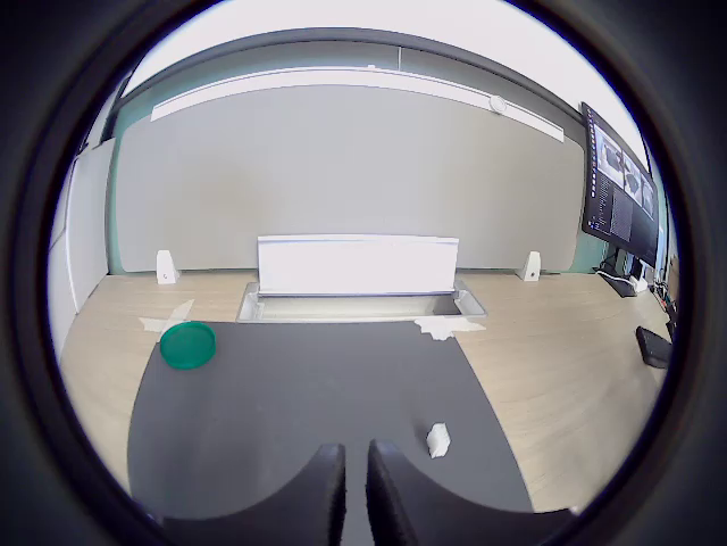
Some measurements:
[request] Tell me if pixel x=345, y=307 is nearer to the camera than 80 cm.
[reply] yep
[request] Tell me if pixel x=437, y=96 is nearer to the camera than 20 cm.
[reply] nope
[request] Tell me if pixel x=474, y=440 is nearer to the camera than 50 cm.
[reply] yep
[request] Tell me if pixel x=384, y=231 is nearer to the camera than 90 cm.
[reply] yep
